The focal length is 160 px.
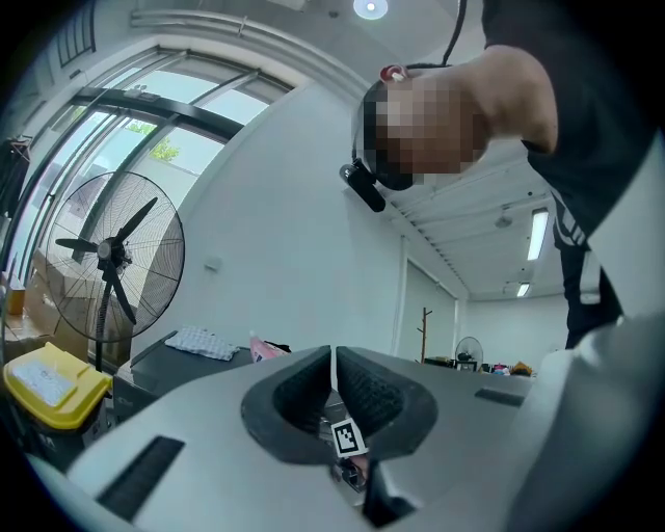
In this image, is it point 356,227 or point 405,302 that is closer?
point 356,227

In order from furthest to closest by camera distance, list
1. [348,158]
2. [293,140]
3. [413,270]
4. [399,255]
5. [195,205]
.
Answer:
1. [413,270]
2. [399,255]
3. [348,158]
4. [293,140]
5. [195,205]

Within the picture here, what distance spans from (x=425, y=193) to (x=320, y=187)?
4.139 feet

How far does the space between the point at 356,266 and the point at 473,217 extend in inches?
71.46

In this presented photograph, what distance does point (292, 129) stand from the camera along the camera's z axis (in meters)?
1.341

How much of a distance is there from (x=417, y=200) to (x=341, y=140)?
4.118 feet

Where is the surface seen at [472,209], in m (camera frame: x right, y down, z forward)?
(1.805, -0.743, 1.562)

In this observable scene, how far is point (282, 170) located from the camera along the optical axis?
1.230 metres

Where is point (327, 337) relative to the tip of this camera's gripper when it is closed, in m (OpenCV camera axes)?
(-0.048, 0.552, 1.168)

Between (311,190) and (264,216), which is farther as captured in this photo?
(311,190)

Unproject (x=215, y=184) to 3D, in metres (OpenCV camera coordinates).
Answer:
(-0.858, -0.606, 0.917)

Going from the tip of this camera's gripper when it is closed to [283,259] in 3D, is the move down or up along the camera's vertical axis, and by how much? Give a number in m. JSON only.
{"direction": "up", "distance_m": 0.111}

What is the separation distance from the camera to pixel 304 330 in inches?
46.21

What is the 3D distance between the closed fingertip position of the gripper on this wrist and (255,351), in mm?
539

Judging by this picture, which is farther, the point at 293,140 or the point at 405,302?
the point at 405,302

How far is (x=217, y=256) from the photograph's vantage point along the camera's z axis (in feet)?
2.951

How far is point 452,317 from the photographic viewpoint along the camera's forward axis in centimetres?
351.9

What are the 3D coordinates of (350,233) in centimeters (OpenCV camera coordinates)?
(18.7, -34.4, 157.7)

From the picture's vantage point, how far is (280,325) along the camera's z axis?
1075 millimetres

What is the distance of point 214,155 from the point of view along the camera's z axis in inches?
46.71

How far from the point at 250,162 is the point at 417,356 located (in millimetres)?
3417

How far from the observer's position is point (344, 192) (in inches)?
63.54

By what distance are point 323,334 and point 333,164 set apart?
1.750m

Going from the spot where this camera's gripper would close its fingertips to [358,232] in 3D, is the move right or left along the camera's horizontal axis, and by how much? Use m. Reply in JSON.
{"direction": "right", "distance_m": 0.277}

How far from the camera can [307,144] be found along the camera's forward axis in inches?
55.96

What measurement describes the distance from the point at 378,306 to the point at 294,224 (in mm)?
1223

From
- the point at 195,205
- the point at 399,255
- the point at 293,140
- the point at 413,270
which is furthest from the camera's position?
the point at 413,270
